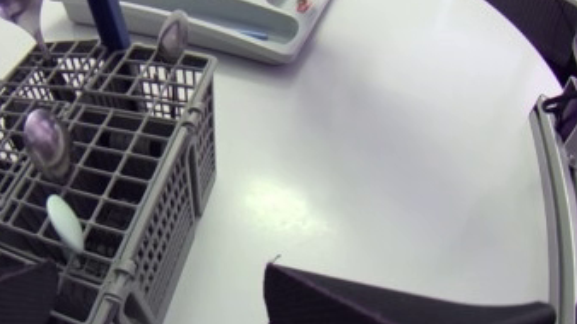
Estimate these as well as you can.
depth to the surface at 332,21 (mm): 527
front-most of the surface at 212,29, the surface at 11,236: surface at 11,236
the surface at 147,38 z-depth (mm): 458
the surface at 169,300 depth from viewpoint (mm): 248
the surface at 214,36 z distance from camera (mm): 411
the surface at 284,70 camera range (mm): 436
